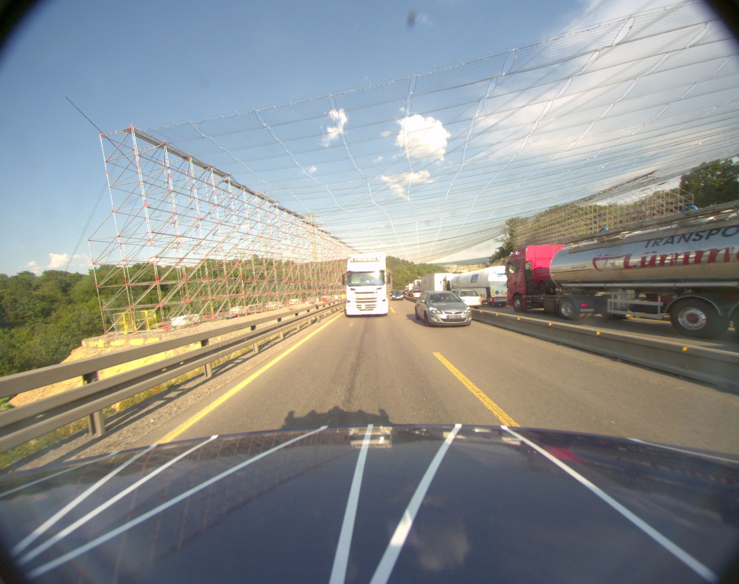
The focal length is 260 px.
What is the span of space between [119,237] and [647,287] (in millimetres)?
32539

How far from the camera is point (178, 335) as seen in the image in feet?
63.5

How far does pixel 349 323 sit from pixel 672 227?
40.4 ft

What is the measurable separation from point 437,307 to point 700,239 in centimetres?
759

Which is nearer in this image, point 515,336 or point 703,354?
point 703,354

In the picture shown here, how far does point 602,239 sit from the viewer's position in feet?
34.1

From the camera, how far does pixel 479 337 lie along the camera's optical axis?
28.0 ft

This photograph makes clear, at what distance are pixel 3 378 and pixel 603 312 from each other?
60.9 metres

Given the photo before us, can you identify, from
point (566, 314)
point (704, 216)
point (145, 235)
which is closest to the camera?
point (704, 216)

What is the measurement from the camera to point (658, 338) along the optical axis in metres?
7.53

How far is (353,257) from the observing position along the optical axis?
17724 millimetres

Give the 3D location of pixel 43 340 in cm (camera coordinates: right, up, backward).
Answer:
(-5031, -696, -3988)

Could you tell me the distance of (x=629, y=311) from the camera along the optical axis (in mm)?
10531

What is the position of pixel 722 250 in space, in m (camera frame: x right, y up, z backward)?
(8.66, 1.08, -6.40)

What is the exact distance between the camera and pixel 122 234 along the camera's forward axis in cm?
2174

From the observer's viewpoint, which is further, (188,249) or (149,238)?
(188,249)

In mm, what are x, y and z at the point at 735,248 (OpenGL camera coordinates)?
(8653, 1100, -6156)

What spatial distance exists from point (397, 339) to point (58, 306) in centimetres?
10528

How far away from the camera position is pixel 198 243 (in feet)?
95.7

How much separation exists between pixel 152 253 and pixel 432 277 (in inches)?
1334

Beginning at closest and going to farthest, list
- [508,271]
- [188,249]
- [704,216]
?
[704,216] < [508,271] < [188,249]

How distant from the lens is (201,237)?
25658 millimetres

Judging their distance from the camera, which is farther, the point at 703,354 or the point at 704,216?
the point at 704,216
